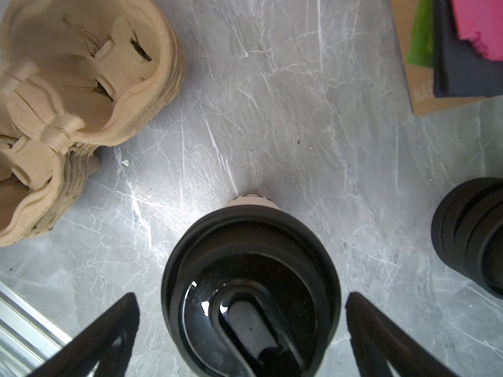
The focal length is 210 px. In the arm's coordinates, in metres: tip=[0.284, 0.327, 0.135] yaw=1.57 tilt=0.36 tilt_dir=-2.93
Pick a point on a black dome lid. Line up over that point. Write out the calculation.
Black dome lid: at (251, 261)
Spot straight below the gripper: (239, 303)
Gap right in the image ≈ 0.005 m
Gap up in the image ≈ 0.020 m
Image right, in the arm's axes = (cos(yaw), sin(yaw)) = (cos(1.57), sin(1.57)) = (0.001, 1.000)
Image up, in the arm's axes = (-sin(yaw), cos(yaw)) = (-1.000, 0.001)
Move = gap right × image right + gap up × image up = 0.005 × (0.001, 1.000) + 0.020 × (-1.000, 0.001) = (-0.020, 0.005) m
Target = tip + move = (0.284, 0.327) + (-0.020, 0.005) = (0.264, 0.332) m
Distance to move = √((-0.020)² + 0.005²) = 0.021 m
Already lined up (within 0.02 m)? 0.021 ≥ 0.02, so no
